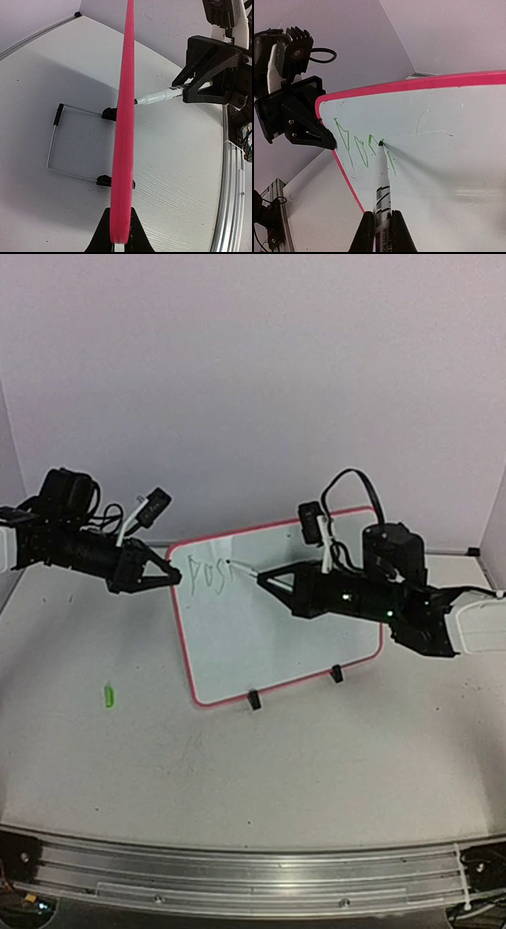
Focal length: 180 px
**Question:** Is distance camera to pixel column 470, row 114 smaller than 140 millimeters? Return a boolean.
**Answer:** true

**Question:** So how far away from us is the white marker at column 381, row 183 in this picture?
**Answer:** 108 millimeters

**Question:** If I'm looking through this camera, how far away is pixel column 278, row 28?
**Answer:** 483 millimeters

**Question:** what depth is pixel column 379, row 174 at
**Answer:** 115 millimeters

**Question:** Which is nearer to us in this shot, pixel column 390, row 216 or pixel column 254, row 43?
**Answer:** pixel column 390, row 216

